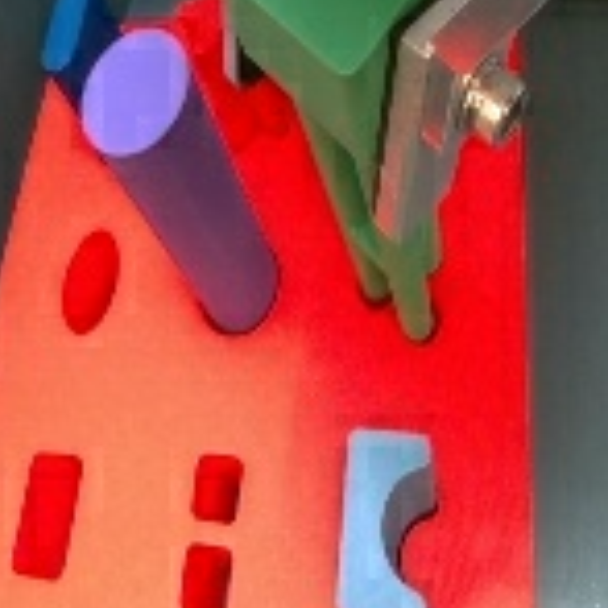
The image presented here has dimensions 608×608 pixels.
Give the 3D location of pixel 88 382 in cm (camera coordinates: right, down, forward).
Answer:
(-8.9, 2.4, 26.9)

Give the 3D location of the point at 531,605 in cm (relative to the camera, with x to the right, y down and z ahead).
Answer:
(7.2, 7.2, 21.1)

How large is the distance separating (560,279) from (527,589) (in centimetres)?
11.8

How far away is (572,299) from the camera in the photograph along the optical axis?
0.287 metres

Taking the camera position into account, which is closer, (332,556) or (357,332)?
(332,556)

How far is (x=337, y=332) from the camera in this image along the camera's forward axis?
0.253m

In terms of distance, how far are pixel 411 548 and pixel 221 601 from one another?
0.258ft

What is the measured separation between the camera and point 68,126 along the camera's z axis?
0.313 metres

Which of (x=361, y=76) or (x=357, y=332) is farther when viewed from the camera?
(x=357, y=332)

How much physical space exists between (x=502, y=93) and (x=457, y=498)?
0.472ft

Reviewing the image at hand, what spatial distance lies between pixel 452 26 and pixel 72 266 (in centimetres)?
22.7

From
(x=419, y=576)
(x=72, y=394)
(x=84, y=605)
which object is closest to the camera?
(x=419, y=576)

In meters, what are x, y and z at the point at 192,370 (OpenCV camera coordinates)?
(-0.045, 0.020, 0.261)

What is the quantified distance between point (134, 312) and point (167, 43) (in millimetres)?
115

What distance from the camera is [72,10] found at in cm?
26.4

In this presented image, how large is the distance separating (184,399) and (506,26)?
0.185 meters

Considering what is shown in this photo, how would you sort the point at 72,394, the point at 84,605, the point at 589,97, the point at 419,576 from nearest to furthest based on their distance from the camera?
the point at 419,576
the point at 84,605
the point at 72,394
the point at 589,97

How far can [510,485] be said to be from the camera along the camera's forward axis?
22.3 centimetres

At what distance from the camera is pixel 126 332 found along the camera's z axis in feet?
0.892

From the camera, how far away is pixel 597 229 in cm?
29.4

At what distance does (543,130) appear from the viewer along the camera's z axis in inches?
12.36

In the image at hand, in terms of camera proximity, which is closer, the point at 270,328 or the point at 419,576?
the point at 419,576

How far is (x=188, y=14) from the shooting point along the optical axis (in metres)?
0.252
